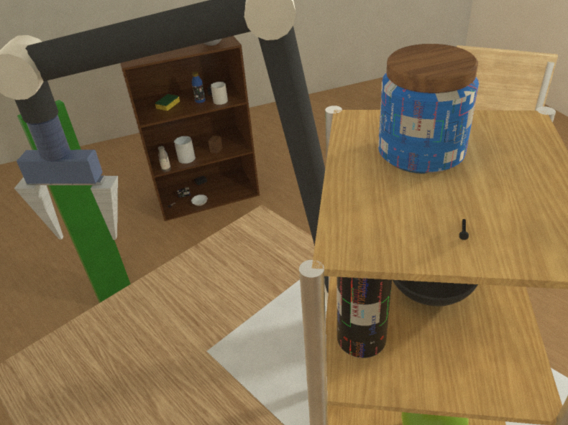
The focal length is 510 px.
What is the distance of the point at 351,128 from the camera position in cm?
55.2

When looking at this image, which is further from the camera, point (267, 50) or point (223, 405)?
point (223, 405)

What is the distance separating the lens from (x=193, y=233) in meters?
2.716

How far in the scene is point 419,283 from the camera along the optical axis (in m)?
0.609

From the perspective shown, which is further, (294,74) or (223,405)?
(223,405)

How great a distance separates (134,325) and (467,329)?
0.745 metres

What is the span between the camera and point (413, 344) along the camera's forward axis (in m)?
0.546

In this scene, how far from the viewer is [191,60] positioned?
267.2cm

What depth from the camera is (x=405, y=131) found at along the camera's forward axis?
1.479 ft

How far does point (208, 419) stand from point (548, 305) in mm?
1804

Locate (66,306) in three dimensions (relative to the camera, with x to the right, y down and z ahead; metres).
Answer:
(-1.013, 0.437, 2.367)

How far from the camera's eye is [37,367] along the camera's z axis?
1.011 m

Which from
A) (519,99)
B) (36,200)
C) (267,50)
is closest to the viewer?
(267,50)

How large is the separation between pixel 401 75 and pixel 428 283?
27.9 centimetres

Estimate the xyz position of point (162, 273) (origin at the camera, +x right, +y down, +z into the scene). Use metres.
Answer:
(-0.287, 0.145, 1.195)

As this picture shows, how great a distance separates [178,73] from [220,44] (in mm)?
376

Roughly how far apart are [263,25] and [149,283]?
743 millimetres

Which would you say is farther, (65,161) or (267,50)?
(65,161)

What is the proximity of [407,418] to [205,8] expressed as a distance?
55.6 centimetres

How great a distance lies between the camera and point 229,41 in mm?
2433

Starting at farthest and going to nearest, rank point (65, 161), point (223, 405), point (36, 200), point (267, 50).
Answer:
point (223, 405) → point (36, 200) → point (65, 161) → point (267, 50)

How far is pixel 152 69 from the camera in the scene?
8.620 ft

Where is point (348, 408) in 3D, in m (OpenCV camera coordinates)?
(0.088, 0.267, 0.690)
